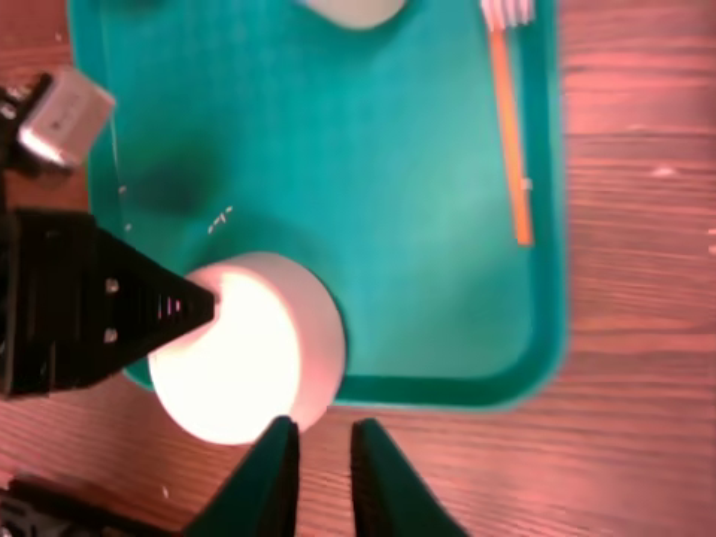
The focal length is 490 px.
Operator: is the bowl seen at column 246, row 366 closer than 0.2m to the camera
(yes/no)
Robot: no
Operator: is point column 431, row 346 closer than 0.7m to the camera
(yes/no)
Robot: yes
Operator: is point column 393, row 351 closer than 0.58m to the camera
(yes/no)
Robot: yes
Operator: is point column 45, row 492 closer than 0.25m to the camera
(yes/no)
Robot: no
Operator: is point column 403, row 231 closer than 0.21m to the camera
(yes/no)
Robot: no
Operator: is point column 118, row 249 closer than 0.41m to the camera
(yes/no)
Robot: yes
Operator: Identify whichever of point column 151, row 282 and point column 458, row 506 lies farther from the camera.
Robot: That's point column 458, row 506.
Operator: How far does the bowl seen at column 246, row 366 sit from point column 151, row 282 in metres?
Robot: That's roughly 0.069m.
